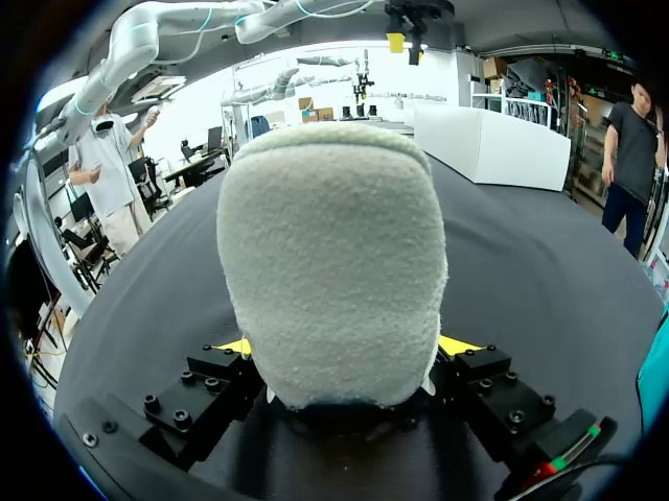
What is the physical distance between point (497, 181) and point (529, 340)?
0.340 meters

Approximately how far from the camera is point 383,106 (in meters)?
3.125

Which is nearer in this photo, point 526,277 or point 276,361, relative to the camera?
point 276,361

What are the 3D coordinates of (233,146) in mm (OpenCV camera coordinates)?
(-1158, -1096, 1756)

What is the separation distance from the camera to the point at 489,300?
0.141 meters

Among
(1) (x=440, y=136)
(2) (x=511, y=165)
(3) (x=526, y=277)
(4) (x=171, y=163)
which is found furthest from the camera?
(4) (x=171, y=163)

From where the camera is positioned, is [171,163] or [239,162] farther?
[171,163]

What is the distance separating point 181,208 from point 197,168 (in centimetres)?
140.3

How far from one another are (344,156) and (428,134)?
58.7 cm

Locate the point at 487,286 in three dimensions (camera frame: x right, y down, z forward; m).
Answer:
(0.111, 0.024, 0.152)

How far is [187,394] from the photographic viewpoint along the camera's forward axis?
4.8 centimetres

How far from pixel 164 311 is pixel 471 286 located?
10.83 inches

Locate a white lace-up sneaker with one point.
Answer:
[328,261]

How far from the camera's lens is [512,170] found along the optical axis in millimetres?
316

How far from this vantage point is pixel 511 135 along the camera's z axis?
0.271 meters

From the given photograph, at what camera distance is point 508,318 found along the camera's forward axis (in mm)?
125

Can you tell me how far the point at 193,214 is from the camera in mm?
332

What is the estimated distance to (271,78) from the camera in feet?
3.997
